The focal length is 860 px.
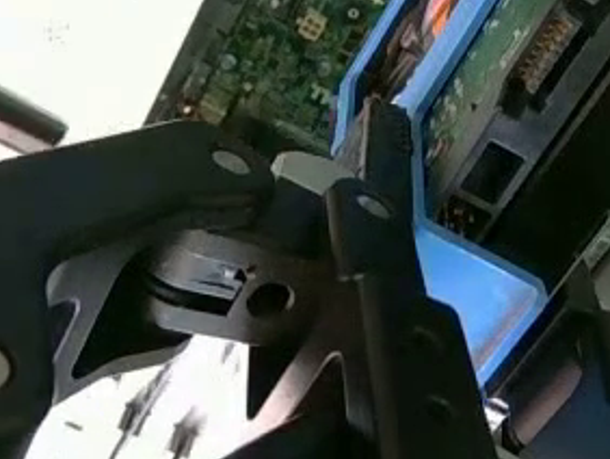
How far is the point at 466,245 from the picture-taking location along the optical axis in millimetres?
127

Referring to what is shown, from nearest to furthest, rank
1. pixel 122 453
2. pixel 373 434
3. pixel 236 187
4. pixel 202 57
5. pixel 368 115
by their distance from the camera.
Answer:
pixel 373 434 → pixel 236 187 → pixel 368 115 → pixel 202 57 → pixel 122 453

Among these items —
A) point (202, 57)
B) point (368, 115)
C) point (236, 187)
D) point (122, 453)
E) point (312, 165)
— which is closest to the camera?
point (236, 187)

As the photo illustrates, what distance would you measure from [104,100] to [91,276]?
0.231 metres

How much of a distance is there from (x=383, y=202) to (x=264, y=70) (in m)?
0.342

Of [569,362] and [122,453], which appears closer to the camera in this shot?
[569,362]

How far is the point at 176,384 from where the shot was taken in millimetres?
566

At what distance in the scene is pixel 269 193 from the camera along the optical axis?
0.376ft

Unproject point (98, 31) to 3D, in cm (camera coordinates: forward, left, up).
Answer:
(30.5, 7.0, 6.8)

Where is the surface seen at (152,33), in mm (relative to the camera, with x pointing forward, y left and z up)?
(303, 52, 67)

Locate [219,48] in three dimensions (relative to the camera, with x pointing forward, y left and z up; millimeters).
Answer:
(451, 43, 93)

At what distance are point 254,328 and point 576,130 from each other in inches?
2.29

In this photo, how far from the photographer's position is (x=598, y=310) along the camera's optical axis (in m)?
0.131

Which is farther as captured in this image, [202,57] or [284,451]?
[202,57]

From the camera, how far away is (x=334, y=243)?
109mm

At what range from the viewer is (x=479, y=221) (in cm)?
13.8

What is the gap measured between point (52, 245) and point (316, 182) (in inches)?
1.87

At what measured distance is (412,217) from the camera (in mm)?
121

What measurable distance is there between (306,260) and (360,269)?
1.0cm

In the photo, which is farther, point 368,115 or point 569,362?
point 368,115

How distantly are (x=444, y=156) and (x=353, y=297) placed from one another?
55mm

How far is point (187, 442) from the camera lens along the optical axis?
582 millimetres

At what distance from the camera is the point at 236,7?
44.0 cm
